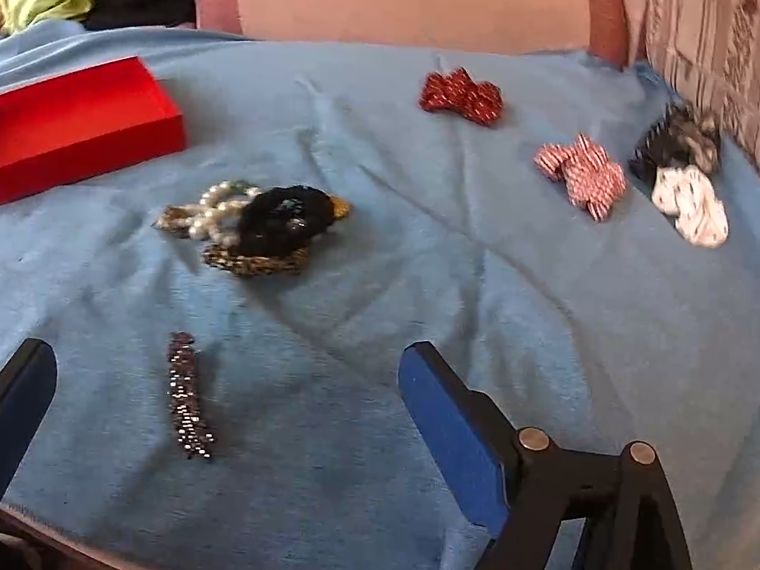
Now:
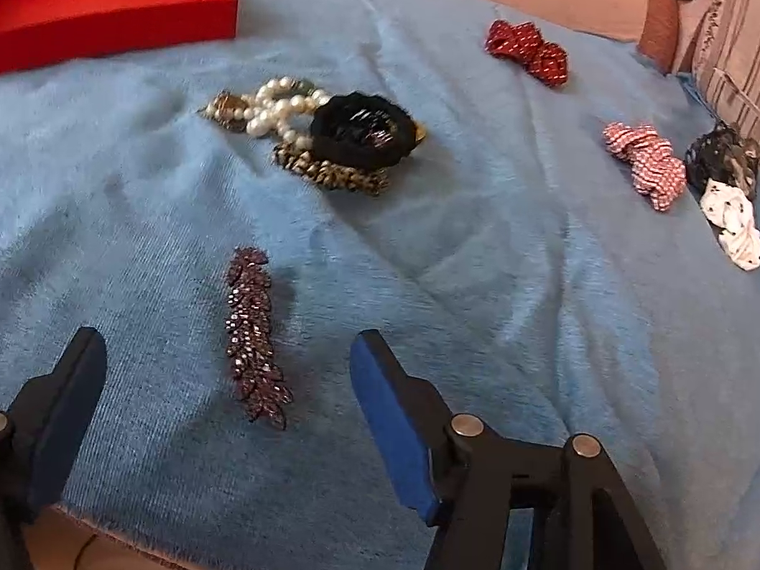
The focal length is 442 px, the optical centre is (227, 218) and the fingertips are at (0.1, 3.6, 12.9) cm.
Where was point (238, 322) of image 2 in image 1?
[176, 388]
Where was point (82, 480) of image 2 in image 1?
[71, 509]
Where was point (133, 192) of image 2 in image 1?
[102, 299]
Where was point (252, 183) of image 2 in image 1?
[190, 281]
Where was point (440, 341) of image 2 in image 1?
[335, 387]
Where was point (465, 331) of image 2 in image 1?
[360, 375]
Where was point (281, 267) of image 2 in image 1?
[210, 343]
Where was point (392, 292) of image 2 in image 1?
[295, 352]
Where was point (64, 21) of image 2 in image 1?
[44, 153]
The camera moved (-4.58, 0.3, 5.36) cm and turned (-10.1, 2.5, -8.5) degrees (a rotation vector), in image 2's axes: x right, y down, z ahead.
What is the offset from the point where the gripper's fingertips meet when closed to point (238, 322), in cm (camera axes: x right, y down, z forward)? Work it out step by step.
In image 1: (176, 388)
Lens distortion: small
Without the rotation = (176, 388) rotated by (10.1, -2.5, 8.5) degrees = (141, 294)
Disparity in x = 141 − 238 = -97 px
Pixels from centre = 141 − 227 = -86 px
Depth = (focal length × move right − pixels from centre × move ahead) ÷ disparity = (442 × (-4.58) − (-86) × 5.36) ÷ (-97) = (-2024.36 − (-460.96)) ÷ (-97) = -1563.4 ÷ (-97) = 16.1 cm
Right of the camera = (x − centre x) × depth ÷ focal length = (238 − 227) × 16.1 ÷ 442 = 0.4 cm
Down from the camera = (y − centre y) × depth ÷ focal length = (322 − 218) × 16.1 ÷ 442 = 3.8 cm
From the fingertips = (right, down, depth) − fingertips = (0.4, 3.8, 16.1) − (0.1, 3.6, 12.9) = (0.3, 0.2, 3.2) cm
Between the fingers? no
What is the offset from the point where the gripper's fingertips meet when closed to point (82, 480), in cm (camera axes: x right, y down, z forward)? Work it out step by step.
In image 1: (71, 509)
Lens distortion: too large to triangulate
Depth by eye ≈ 12.9 cm
Right of the camera ≈ -5.1 cm
Down from the camera ≈ 9.2 cm
From the fingertips = (right, down, depth) − fingertips = (-5.1, 9.2, 12.9) − (0.1, 3.6, 12.9) = (-5.2, 5.6, 0.0) cm
Between the fingers? no
